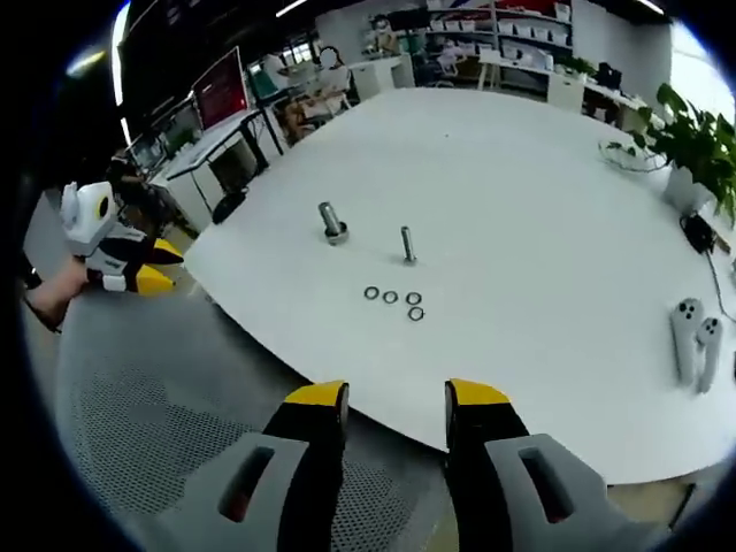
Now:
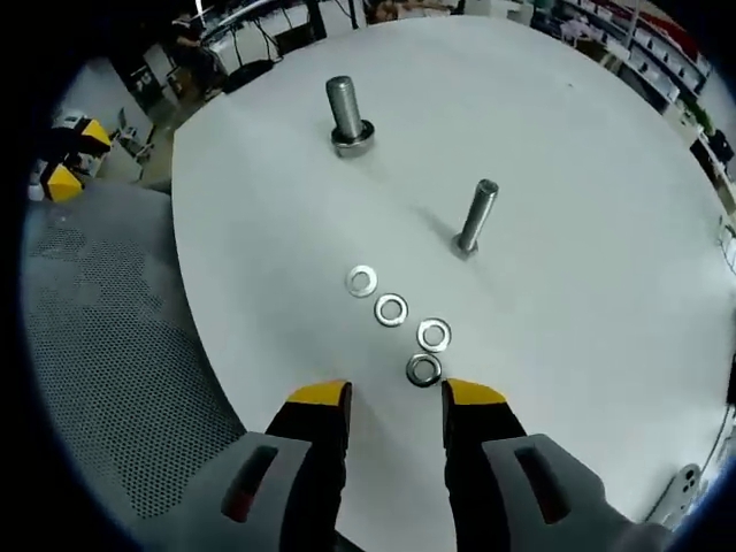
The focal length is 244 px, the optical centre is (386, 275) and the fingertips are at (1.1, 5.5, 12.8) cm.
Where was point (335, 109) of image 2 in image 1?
[326, 220]
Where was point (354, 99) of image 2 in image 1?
[333, 212]
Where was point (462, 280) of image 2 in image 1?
[416, 274]
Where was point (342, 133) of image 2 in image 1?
[331, 232]
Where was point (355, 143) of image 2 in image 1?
[339, 235]
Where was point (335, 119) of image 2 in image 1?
[326, 225]
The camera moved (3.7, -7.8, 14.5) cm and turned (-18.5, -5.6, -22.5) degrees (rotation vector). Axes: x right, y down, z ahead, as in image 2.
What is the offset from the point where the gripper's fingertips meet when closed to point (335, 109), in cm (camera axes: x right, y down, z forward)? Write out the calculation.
Same point in image 1: (326, 220)
Lens distortion: too large to triangulate
Estimated depth: about 14.1 cm
Right of the camera: about -3.7 cm
Down from the camera: about -11.8 cm
Offset = (right, down, depth) - fingertips = (-3.7, -11.8, 14.1) - (1.1, 5.5, 12.8) = (-4.8, -17.3, 1.3) cm
Between the fingers? no
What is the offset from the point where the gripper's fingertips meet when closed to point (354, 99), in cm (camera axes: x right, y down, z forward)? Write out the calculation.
Same point in image 1: (333, 212)
Lens distortion: too large to triangulate
Estimated depth: about 13.9 cm
Right of the camera: about -2.3 cm
Down from the camera: about -12.6 cm
Offset = (right, down, depth) - fingertips = (-2.3, -12.6, 13.9) - (1.1, 5.5, 12.8) = (-3.4, -18.1, 1.1) cm
Between the fingers? no
